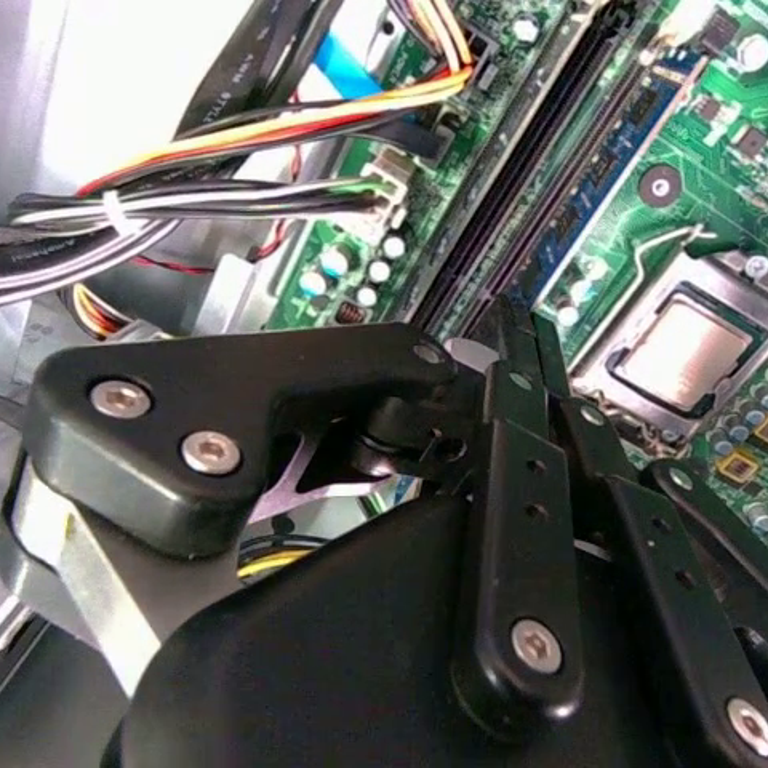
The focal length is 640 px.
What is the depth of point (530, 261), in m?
0.19
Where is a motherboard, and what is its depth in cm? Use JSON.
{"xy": [714, 184], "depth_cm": 17.8}
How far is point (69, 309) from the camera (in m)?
0.17
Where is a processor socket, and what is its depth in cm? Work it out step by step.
Position in the image: (682, 348)
Opposite edges: (620, 411), (747, 280)
Span in pixels = √((747 − 620)² + (411 − 280)²) = 182 px
Physical span ≈ 5.7 cm
Distance = focal length × physical span ÷ span in pixels = 640 × 5.7 ÷ 182 = 20.0 cm
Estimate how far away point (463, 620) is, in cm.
6.8
